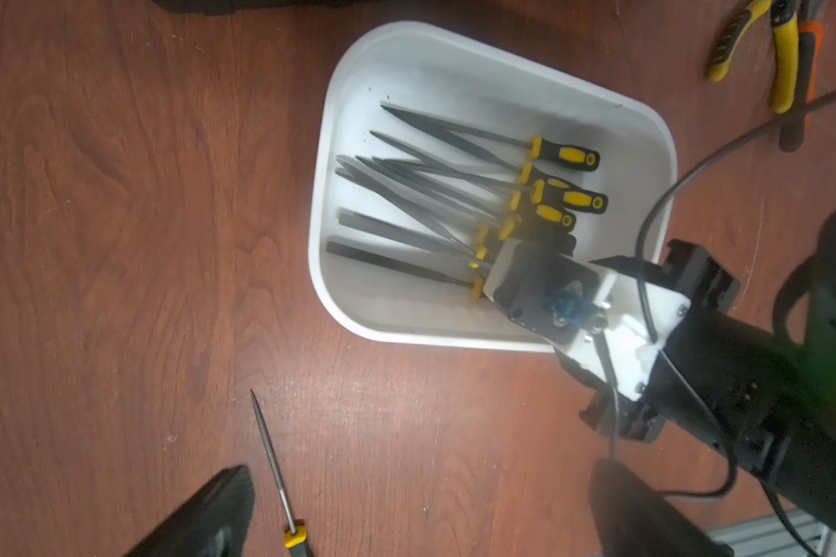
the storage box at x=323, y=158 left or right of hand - left
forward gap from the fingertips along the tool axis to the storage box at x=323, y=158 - 5 in
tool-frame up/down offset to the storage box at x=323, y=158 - 2 in up
